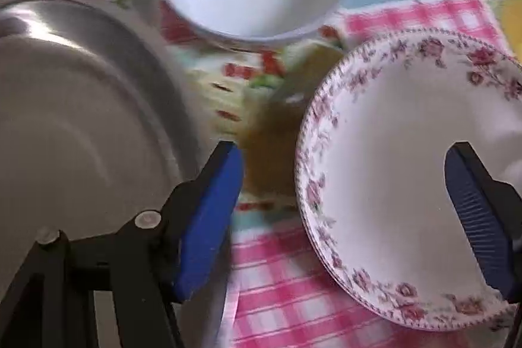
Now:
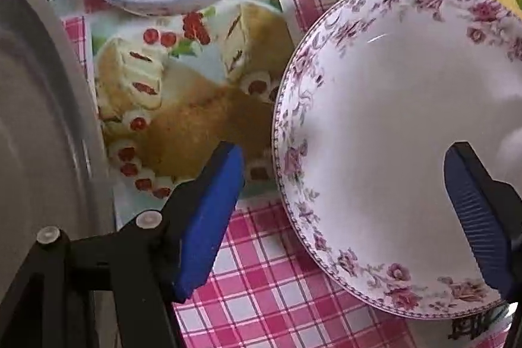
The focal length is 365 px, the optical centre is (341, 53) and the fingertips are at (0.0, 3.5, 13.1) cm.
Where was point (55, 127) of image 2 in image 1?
[149, 144]
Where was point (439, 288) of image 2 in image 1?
[443, 304]
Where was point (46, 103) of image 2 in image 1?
[138, 120]
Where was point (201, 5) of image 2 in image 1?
[280, 45]
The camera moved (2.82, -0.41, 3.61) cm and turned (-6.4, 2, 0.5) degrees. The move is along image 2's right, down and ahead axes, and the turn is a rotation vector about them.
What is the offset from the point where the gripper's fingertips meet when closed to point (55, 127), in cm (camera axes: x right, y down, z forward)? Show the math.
Match in image 1: (149, 144)
Lens distortion: too large to triangulate
Estimated depth ≈ 12.2 cm
Right of the camera ≈ -12.6 cm
Down from the camera ≈ 3.3 cm
From the fingertips = (right, down, depth) - fingertips = (-12.6, 3.3, 12.2) - (0.0, 3.5, 13.1) = (-12.6, -0.2, -0.9) cm
Between the fingers? no
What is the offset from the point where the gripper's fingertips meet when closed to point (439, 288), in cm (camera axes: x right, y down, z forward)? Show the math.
Match in image 1: (443, 304)
Lens distortion: too large to triangulate
Estimated depth ≈ 14.7 cm
Right of the camera ≈ 4.8 cm
Down from the camera ≈ 11.5 cm
From the fingertips = (right, down, depth) - fingertips = (4.8, 11.5, 14.7) - (0.0, 3.5, 13.1) = (4.8, 8.0, 1.6) cm
Between the fingers? no
